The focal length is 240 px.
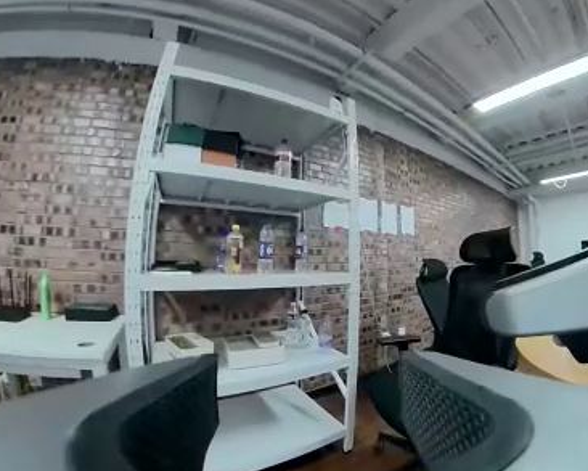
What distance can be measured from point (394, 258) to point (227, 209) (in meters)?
1.587

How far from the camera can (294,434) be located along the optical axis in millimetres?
1014

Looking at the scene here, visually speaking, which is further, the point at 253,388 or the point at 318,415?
the point at 318,415

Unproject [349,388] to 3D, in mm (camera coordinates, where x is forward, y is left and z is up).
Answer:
(1077, -269, -774)

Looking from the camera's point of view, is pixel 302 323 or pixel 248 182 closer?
pixel 248 182

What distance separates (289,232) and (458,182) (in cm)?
285.6

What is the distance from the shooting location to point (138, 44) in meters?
1.315

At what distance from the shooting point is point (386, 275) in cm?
212.2

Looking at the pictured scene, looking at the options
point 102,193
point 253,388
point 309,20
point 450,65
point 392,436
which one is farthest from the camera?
point 450,65

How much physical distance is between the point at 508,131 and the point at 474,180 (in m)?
0.992

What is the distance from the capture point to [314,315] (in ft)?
5.655

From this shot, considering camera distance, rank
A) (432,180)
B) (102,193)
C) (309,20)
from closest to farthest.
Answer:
(102,193)
(309,20)
(432,180)

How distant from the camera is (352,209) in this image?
117.6 centimetres

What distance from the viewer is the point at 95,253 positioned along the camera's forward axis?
3.777ft

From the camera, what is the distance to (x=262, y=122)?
1300 millimetres

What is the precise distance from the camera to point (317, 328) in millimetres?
1731

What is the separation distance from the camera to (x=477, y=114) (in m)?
2.482

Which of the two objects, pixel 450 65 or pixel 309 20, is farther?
pixel 450 65

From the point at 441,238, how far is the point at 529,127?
2488 mm

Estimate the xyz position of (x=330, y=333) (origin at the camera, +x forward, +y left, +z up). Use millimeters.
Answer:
(1143, -175, -490)

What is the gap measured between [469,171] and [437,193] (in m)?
1.271

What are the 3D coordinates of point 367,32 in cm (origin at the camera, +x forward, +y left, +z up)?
(169.3, -59.2, 176.0)

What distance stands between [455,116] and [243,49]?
2202 millimetres
